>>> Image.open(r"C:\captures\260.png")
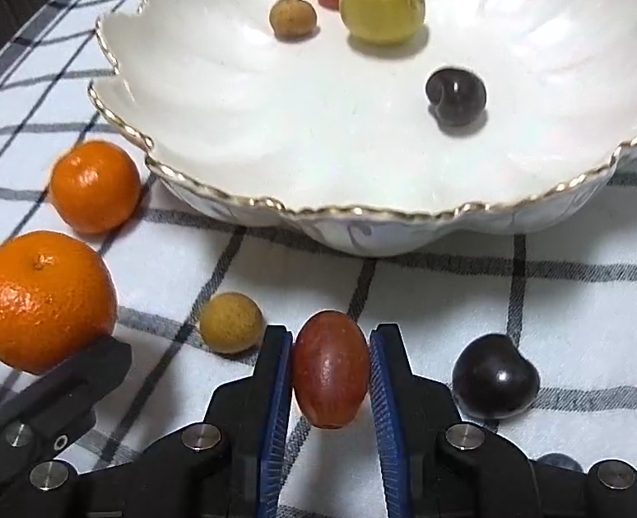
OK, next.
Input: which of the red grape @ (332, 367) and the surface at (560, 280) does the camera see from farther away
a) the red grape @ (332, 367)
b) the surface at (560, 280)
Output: b
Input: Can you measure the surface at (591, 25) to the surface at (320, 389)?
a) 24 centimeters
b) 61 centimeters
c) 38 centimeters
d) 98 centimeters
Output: a
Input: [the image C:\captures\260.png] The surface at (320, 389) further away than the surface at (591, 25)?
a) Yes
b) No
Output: b
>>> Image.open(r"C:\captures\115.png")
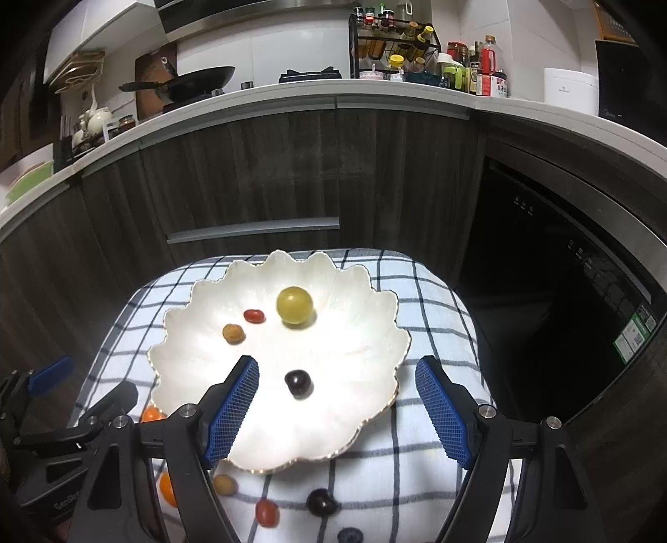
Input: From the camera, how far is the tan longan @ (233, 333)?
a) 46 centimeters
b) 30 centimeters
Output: b
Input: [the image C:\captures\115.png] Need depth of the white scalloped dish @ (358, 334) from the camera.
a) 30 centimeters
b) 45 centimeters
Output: a
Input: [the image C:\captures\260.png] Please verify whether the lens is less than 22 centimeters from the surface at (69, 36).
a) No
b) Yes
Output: a
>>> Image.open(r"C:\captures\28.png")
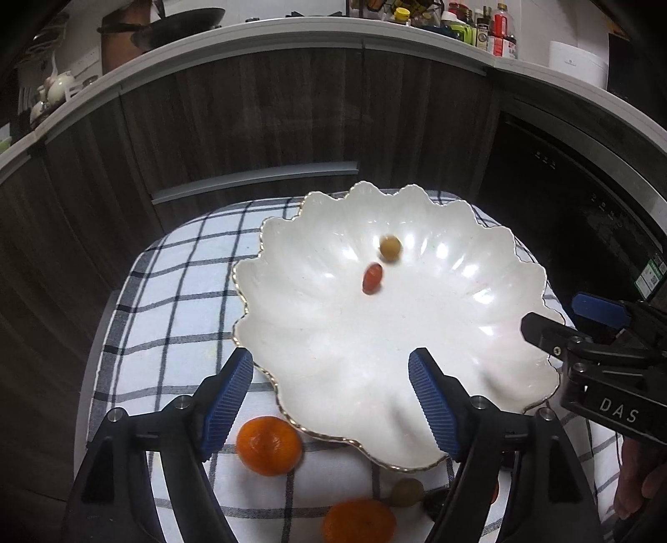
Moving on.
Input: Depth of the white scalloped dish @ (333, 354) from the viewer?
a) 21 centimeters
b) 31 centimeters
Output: a
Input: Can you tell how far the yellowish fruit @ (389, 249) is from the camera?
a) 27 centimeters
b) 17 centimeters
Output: a
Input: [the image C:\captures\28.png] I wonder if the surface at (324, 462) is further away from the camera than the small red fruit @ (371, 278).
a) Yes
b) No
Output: b
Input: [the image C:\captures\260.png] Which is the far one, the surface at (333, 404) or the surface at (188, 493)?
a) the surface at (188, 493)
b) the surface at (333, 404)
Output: b
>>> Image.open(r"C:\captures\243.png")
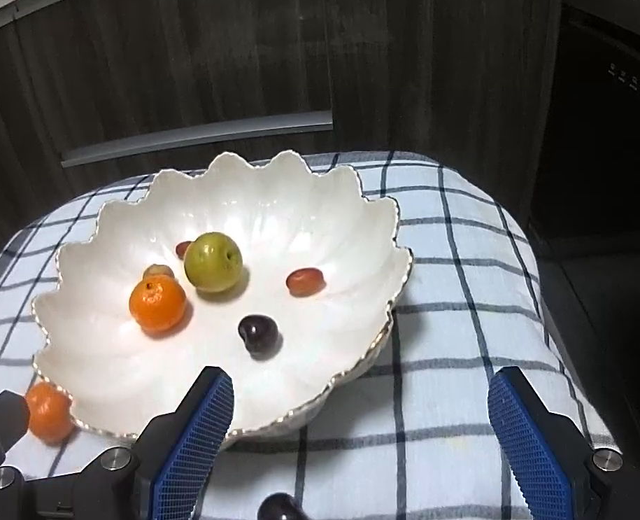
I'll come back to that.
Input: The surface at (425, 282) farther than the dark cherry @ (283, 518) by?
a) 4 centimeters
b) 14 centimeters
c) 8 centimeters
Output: b
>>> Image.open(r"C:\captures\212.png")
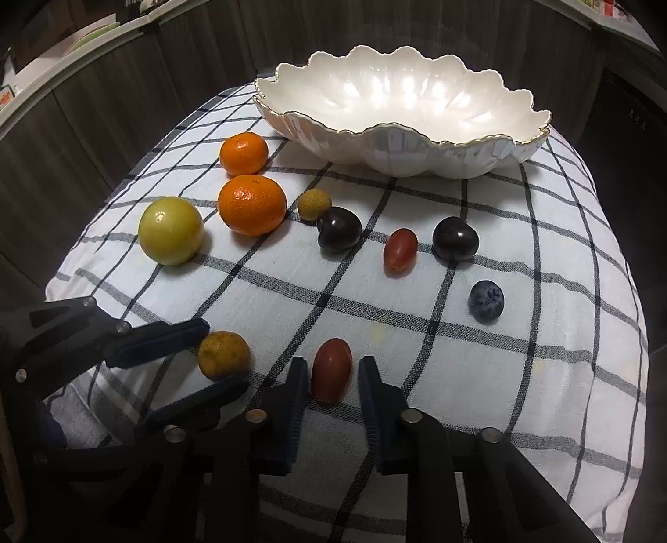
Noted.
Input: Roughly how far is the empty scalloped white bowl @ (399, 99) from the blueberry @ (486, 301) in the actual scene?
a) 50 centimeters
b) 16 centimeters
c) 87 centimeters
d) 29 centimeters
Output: d
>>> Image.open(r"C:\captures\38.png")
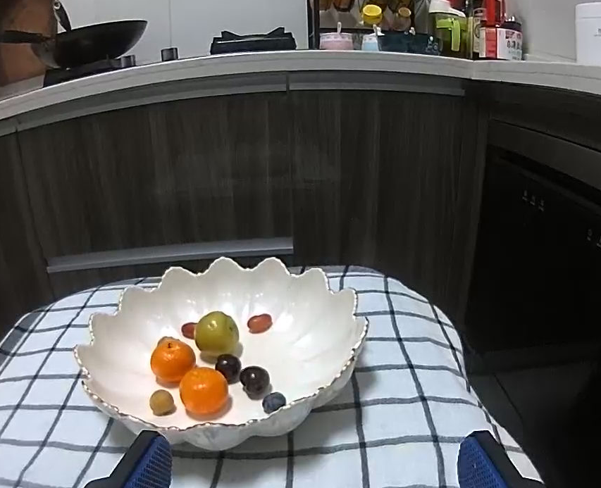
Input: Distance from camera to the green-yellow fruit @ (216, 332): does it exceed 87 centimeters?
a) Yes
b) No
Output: b
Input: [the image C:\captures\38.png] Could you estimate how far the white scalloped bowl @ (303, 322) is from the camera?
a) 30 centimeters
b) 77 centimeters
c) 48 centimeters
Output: c
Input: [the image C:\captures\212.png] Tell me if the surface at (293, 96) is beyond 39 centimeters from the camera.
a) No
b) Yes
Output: a
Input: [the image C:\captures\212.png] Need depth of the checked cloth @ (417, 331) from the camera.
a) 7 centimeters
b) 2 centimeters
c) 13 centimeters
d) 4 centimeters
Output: c
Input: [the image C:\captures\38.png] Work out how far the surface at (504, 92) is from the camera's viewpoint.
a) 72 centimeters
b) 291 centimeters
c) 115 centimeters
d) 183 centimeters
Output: a
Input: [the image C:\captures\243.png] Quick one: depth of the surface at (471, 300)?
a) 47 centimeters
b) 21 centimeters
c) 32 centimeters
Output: c
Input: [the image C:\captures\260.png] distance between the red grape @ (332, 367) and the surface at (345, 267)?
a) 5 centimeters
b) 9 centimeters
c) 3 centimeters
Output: b
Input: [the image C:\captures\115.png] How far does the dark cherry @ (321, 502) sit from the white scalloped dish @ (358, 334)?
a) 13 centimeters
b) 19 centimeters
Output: b
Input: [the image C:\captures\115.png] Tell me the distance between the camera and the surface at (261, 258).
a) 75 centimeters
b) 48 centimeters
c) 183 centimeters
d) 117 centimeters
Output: b
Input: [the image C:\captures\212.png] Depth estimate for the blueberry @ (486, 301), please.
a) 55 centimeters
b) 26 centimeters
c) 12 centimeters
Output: c
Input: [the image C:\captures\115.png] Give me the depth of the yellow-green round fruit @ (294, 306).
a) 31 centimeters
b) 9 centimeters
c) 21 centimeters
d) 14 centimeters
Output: a
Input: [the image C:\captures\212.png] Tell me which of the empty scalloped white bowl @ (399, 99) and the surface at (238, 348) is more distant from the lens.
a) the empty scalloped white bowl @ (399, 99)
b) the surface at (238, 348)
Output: a
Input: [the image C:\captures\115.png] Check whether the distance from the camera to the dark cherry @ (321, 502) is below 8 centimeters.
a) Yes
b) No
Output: b
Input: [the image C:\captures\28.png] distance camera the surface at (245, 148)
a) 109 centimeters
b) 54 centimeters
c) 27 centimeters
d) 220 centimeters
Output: b
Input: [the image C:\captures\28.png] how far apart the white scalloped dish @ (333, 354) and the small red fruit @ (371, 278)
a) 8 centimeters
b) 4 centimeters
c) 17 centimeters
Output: a
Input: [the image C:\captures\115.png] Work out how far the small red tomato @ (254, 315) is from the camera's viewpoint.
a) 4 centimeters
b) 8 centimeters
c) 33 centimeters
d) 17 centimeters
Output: c
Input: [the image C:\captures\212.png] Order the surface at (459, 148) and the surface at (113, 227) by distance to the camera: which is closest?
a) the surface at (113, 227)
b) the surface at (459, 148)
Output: b
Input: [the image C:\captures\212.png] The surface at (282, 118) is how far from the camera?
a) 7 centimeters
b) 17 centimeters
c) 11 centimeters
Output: b
